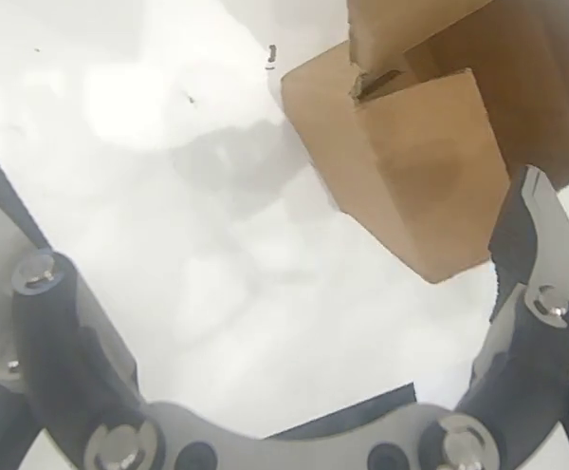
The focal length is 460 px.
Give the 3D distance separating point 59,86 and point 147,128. Around 40 millimetres, point to point.
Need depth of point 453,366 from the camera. Somewhere near 305 millimetres.
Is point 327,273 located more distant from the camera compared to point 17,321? yes
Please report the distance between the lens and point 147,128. 200 millimetres or so.
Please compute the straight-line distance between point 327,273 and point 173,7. Roughly 155 millimetres in a straight line.
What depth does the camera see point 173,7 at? Point 173,7 sits about 184 millimetres away.
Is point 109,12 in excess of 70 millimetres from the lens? yes
